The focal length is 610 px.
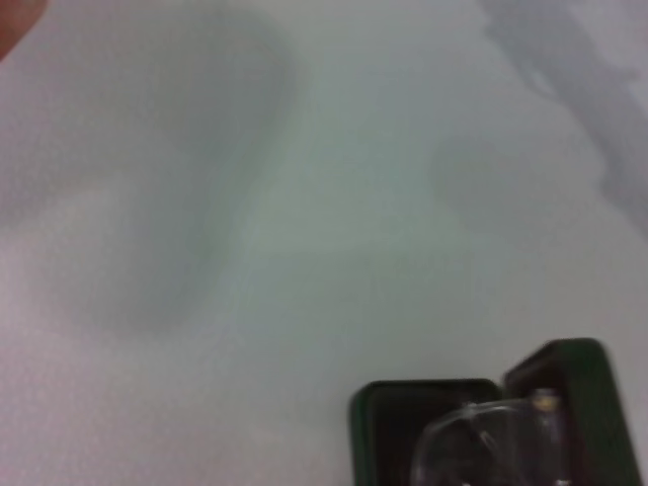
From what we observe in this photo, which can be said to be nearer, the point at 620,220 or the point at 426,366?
the point at 426,366

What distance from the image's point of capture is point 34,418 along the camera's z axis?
21.9 cm

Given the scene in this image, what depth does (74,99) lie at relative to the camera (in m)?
0.27

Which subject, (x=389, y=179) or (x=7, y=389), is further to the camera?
(x=389, y=179)

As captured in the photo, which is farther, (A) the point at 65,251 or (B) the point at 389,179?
(B) the point at 389,179

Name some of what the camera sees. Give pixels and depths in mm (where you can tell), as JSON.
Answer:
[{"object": "glasses", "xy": [476, 436]}, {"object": "case", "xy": [377, 426], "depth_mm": 234}]

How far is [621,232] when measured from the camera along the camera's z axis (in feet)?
1.12

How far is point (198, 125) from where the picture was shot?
11.29 inches

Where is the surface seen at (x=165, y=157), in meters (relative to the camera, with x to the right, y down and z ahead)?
(-0.074, -0.039, 0.275)

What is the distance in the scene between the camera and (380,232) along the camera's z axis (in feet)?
0.96

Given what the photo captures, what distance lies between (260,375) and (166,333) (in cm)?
4.1

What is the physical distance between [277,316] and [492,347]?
102 millimetres

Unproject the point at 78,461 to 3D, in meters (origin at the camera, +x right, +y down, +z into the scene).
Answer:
(-0.089, 0.076, 0.218)

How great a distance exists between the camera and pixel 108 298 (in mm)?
243

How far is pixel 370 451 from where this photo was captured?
0.757 feet

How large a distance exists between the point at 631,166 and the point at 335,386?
231mm

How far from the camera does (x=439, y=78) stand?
1.139 ft

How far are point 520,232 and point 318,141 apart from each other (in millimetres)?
115
